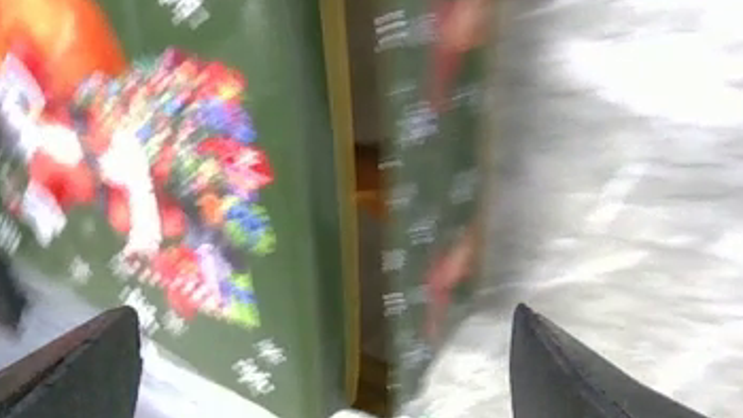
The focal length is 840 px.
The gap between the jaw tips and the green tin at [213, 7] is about 7.4 centimeters.
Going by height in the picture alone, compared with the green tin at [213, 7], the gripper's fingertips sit lower.
